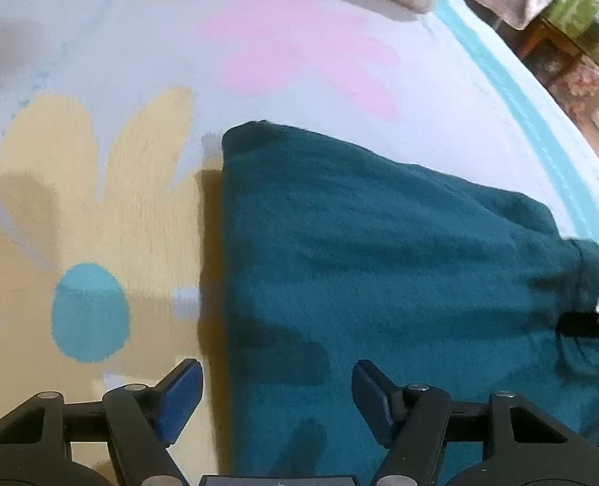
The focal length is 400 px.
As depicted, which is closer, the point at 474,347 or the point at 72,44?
the point at 474,347

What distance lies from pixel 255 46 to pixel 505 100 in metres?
0.359

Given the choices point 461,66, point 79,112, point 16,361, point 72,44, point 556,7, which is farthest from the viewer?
point 556,7

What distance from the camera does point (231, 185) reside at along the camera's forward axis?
20.4 cm

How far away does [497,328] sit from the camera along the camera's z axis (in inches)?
7.98

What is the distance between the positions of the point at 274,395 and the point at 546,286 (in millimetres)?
199

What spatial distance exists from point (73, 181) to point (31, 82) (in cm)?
11.7

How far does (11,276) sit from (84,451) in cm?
9.3

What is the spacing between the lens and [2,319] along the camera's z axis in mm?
144

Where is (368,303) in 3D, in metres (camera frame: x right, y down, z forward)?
(0.033, 0.028, 0.185)

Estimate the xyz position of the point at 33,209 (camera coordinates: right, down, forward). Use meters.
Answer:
(-0.143, -0.021, 0.179)

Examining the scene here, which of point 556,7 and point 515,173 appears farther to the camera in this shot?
point 556,7

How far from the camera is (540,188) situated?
0.379 meters

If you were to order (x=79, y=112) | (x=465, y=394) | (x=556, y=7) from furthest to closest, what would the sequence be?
1. (x=556, y=7)
2. (x=79, y=112)
3. (x=465, y=394)

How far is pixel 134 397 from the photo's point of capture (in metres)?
0.091

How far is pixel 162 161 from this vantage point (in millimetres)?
226

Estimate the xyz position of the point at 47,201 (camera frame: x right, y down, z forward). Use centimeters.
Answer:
(-13.7, -2.5, 18.5)

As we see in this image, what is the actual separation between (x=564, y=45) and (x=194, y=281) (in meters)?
1.864

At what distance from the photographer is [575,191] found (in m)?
0.416

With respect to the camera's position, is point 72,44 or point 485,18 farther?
point 485,18

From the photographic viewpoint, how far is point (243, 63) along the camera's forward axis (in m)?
0.313

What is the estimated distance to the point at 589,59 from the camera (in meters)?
1.304

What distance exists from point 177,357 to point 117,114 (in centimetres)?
16.9
